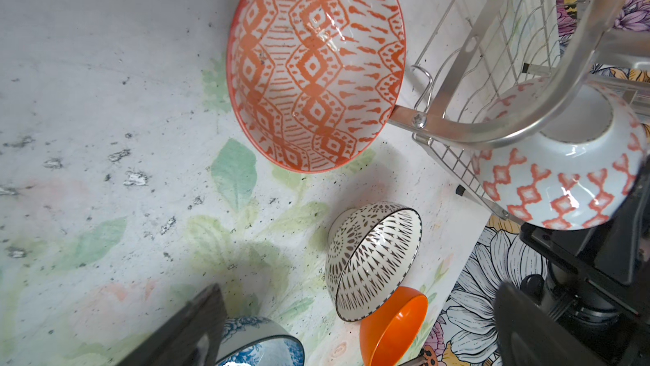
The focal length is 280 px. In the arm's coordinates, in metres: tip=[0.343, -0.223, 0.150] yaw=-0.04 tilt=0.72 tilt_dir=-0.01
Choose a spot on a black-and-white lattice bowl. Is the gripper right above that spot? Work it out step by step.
Black-and-white lattice bowl: at (373, 261)
Where the gripper would land: (222, 153)
Offset right in the picture ≈ 0.121 m
Offset up in the picture ≈ -0.159 m
Picture right, in the arm's axes = (cos(yaw), sin(yaw)) = (cos(-0.04), sin(-0.04)) = (0.999, -0.040)
Picture up, in the arm's axes = (-sin(yaw), cos(yaw)) = (0.040, 0.999)
Move = offset right × picture right + offset up × picture up = 0.121 × (0.999, -0.040) + (-0.159) × (0.040, 0.999) = (0.115, -0.164) m
Target = tip + move = (0.343, -0.223) + (0.115, -0.164) = (0.458, -0.387) m
Length of the move = √(0.115² + (-0.164)²) = 0.200 m
Lined up (within 0.02 m)? 0.200 ≥ 0.02, so no
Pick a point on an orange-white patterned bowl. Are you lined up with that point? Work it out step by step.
Orange-white patterned bowl: at (318, 56)
Where the gripper would land: (222, 153)
Offset right in the picture ≈ 0.072 m
Offset up in the picture ≈ 0.054 m
Picture right, in the arm's axes = (cos(yaw), sin(yaw)) = (cos(-0.04), sin(-0.04)) = (0.999, -0.040)
Picture up, in the arm's axes = (-sin(yaw), cos(yaw)) = (0.040, 0.999)
Move = offset right × picture right + offset up × picture up = 0.072 × (0.999, -0.040) + 0.054 × (0.040, 0.999) = (0.074, 0.051) m
Target = tip + move = (0.343, -0.223) + (0.074, 0.051) = (0.417, -0.172) m
Length of the move = √(0.074² + 0.051²) = 0.090 m
Lined up (within 0.02 m)? 0.090 ≥ 0.02, so no
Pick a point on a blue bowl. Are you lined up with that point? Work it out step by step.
Blue bowl: at (258, 362)
Where the gripper would land: (222, 153)
Offset right in the picture ≈ -0.013 m, after correcting for the viewing angle (in raw pixels, the point is right of the landing spot)
Offset up in the picture ≈ -0.187 m
Picture right, in the arm's axes = (cos(yaw), sin(yaw)) = (cos(-0.04), sin(-0.04)) = (0.999, -0.040)
Picture up, in the arm's axes = (-sin(yaw), cos(yaw)) = (0.040, 0.999)
Move = offset right × picture right + offset up × picture up = -0.013 × (0.999, -0.040) + (-0.187) × (0.040, 0.999) = (-0.020, -0.186) m
Target = tip + move = (0.343, -0.223) + (-0.020, -0.186) = (0.323, -0.409) m
Length of the move = √((-0.020)² + (-0.186)²) = 0.187 m
Lined up (within 0.02 m)? 0.187 ≥ 0.02, so no
